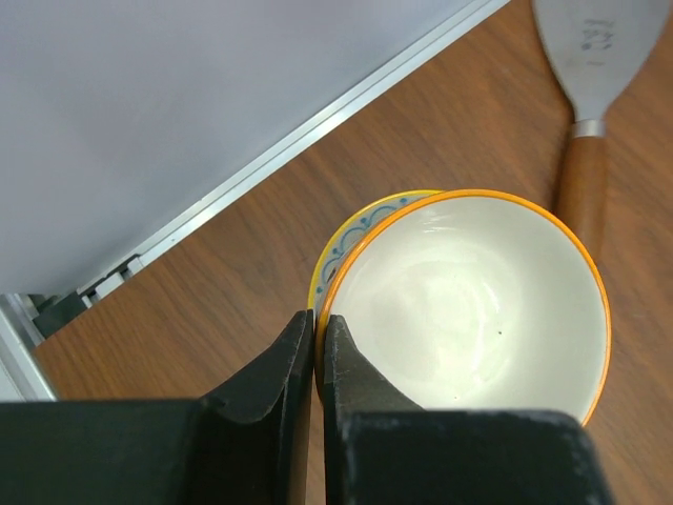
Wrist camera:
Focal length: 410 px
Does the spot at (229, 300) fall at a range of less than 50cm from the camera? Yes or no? Yes.
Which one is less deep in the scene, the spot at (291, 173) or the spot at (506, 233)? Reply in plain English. Pretty sure it's the spot at (506, 233).
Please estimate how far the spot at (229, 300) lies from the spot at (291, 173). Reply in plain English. 9.4cm or so.
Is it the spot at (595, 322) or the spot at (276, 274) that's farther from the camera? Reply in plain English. The spot at (276, 274) is more distant.
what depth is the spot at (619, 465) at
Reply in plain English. About 24.2cm from the camera.
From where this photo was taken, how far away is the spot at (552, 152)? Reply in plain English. It's about 26.0cm away.
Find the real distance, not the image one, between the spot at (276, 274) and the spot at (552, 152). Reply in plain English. Around 19.4cm.
